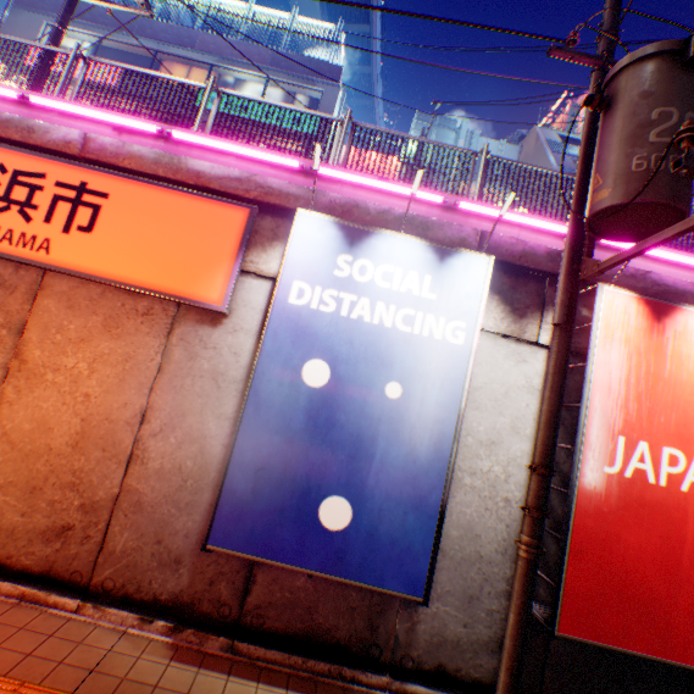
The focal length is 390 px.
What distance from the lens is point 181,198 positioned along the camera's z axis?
567cm

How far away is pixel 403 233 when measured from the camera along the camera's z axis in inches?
226

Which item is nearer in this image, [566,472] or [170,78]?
[566,472]

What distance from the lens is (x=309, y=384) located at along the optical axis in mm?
4899

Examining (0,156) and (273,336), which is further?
(0,156)

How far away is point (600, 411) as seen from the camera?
16.7ft

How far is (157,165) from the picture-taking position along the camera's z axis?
18.6ft

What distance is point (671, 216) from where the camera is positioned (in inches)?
141

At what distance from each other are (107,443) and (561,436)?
637 cm

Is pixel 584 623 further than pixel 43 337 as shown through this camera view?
No

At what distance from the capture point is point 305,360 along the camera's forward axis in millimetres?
4939

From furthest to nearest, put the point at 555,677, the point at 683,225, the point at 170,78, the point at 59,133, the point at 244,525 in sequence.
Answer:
1. the point at 170,78
2. the point at 59,133
3. the point at 555,677
4. the point at 244,525
5. the point at 683,225

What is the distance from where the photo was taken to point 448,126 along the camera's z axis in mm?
19923

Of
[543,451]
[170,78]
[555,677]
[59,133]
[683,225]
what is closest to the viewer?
[683,225]

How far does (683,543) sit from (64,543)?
7843 mm

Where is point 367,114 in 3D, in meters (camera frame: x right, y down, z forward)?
(1.96, -22.58, 37.46)

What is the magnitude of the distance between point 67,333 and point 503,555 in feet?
22.4

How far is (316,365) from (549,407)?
8.78 feet

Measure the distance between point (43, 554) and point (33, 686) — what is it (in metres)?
1.74

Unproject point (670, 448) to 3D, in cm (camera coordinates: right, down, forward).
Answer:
(408, 127, 509)

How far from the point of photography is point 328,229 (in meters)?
5.19

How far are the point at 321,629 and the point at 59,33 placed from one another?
11.6 m

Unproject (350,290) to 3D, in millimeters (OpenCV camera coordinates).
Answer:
(40, -739, 5101)
